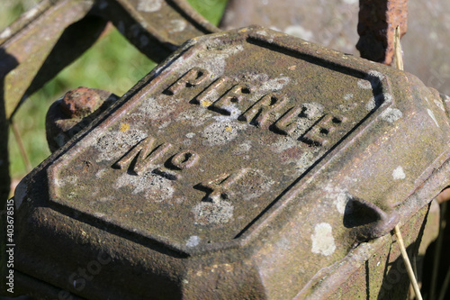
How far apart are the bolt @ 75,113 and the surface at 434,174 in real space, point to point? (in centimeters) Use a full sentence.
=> Measured point to point, the bolt @ 75,113 and the surface at 434,174 are 19.7 cm apart.
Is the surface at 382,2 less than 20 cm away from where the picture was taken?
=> no
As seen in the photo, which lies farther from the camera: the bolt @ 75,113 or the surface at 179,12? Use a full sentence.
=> Comparing how far the bolt @ 75,113 and the surface at 179,12 are from the camera, the farther is the surface at 179,12.
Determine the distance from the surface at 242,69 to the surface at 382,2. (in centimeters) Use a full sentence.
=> The straight-line distance between the surface at 242,69 and the surface at 382,2 is 9.7 cm.
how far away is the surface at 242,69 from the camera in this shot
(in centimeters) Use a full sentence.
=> In camera coordinates, the surface at 242,69 has a depth of 50.5 cm.
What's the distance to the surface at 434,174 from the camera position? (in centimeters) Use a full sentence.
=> Along the camera's viewing axis, the surface at 434,174 is 45.7 cm out.
